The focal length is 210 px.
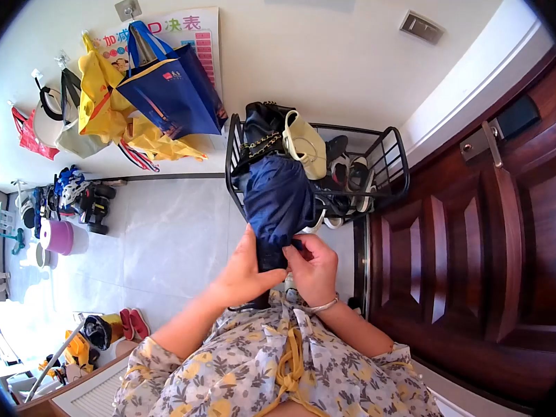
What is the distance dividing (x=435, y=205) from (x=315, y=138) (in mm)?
583

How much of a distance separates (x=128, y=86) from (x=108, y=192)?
4.096ft

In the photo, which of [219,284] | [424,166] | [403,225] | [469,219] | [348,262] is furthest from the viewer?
[348,262]

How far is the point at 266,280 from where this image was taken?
0.272m

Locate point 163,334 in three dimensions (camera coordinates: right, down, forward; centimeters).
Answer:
(-16.7, 18.2, 23.8)

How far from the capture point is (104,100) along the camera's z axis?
426 mm

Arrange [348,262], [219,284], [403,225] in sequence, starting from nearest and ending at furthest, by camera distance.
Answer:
1. [219,284]
2. [403,225]
3. [348,262]

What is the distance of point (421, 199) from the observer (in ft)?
2.720

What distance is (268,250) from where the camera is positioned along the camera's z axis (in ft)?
1.040

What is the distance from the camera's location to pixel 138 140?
0.774 meters

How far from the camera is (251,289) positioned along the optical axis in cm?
26.0

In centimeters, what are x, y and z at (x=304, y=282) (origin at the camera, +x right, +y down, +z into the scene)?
(3.6, 10.1, 28.0)

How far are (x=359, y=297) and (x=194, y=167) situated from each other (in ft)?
4.315

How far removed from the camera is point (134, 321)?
106.8 cm

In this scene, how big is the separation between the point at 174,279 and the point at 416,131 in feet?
5.125

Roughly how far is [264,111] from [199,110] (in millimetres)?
210

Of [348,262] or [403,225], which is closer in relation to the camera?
[403,225]

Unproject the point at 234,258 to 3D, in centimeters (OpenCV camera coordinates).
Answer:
(-6.0, 6.9, 28.5)

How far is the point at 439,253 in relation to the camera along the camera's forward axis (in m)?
0.661

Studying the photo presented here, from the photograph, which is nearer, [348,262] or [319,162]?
[319,162]

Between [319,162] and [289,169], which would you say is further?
[319,162]

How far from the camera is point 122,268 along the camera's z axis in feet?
4.022

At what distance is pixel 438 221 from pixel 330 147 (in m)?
0.559
